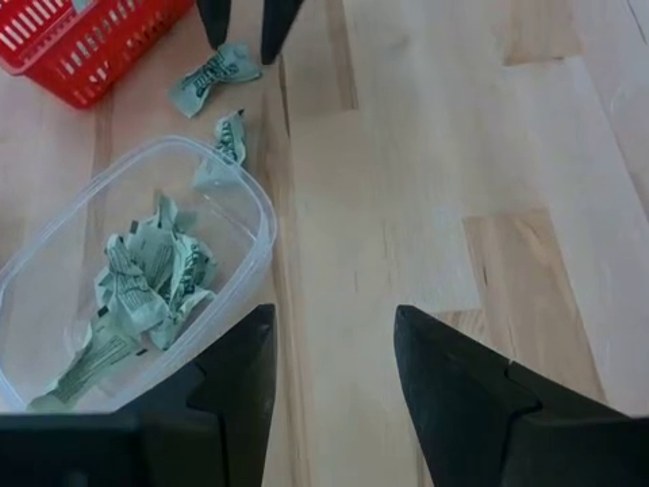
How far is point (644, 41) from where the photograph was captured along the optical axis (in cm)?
26.1

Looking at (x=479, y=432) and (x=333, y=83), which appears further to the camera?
(x=333, y=83)

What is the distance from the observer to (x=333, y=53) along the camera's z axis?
28.5cm

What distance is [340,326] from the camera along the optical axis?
223mm

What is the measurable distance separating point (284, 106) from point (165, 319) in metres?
0.148

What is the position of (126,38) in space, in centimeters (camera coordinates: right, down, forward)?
(-13.1, -13.6, 28.1)

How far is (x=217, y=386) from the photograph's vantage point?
6.5cm

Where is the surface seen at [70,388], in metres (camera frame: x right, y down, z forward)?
(-0.110, 0.063, 0.182)

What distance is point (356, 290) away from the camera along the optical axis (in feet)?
0.750

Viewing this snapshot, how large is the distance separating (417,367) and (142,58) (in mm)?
302

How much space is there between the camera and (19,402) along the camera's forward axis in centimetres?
21.8

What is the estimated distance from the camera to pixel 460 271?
226mm

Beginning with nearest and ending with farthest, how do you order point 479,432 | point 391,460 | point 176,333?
point 479,432 < point 391,460 < point 176,333

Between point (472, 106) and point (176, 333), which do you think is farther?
point (472, 106)

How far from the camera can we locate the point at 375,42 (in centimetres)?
28.4

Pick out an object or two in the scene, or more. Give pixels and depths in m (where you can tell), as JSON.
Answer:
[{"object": "clear plastic bin", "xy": [125, 292]}, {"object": "red basket", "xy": [104, 50], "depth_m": 0.273}]

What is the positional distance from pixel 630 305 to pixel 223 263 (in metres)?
0.202

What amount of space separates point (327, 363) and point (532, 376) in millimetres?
153
